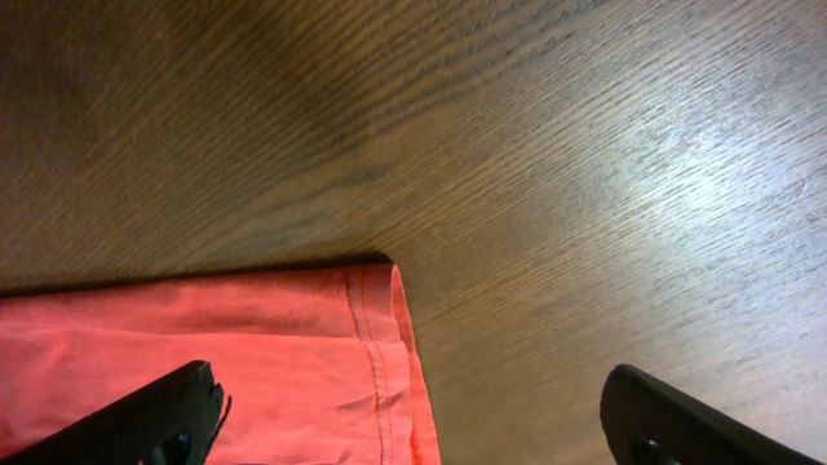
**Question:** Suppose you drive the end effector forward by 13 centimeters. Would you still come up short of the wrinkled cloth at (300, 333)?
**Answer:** no

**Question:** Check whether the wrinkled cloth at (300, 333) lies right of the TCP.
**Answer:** no

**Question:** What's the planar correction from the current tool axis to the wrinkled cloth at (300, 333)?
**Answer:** 5.4 centimeters to the left, 5.9 centimeters down

